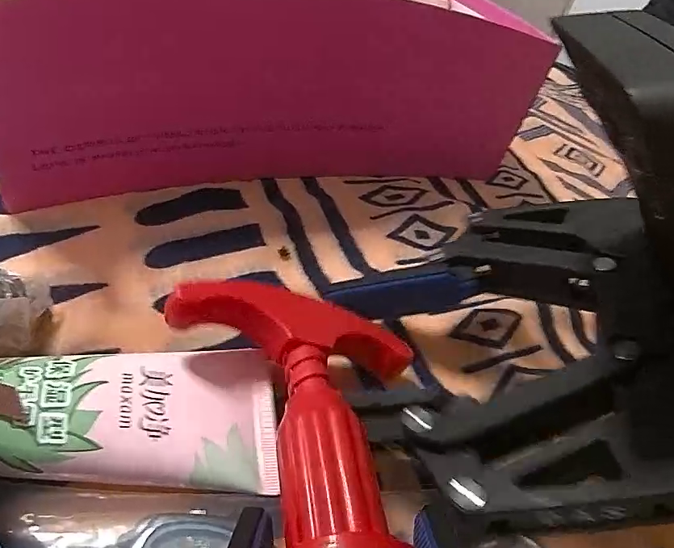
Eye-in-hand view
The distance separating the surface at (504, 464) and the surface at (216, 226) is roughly 16 centimeters.
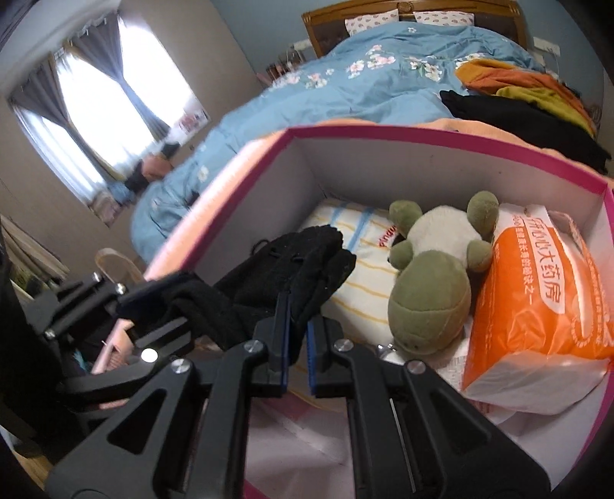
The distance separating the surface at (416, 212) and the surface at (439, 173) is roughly 4 centimeters.
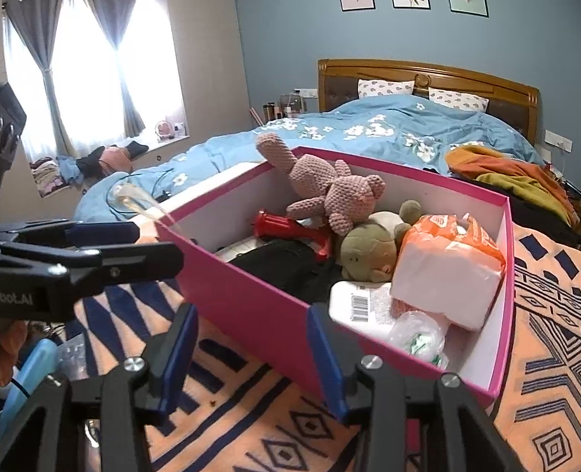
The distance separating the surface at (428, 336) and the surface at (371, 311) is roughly 7 centimeters.
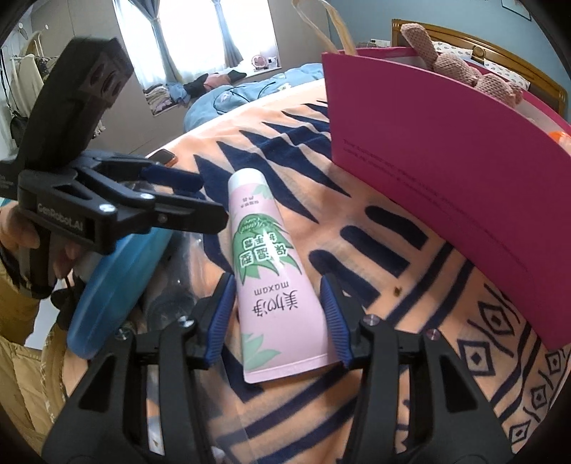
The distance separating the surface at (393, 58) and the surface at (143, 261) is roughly 30 centimeters.
